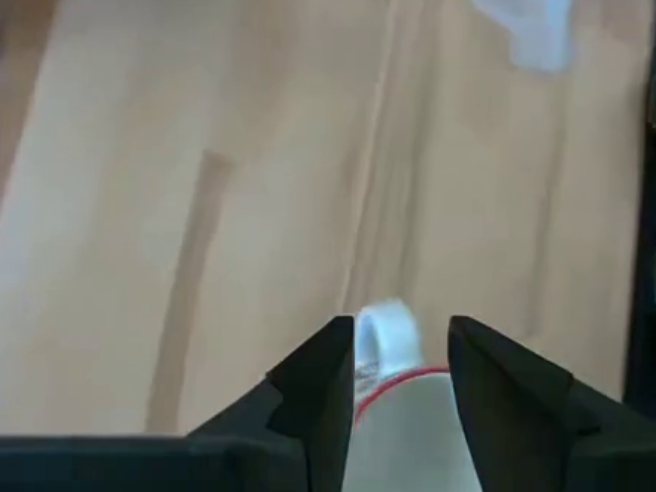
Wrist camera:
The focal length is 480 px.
<question>Give the depth of the spot at [549, 483] relative to the camera.</question>
<answer>6.1cm</answer>
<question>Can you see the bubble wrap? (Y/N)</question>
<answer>N</answer>
<question>Range to the handle? It may not be in the frame, in which case answer "None".</question>
<answer>27.0cm</answer>
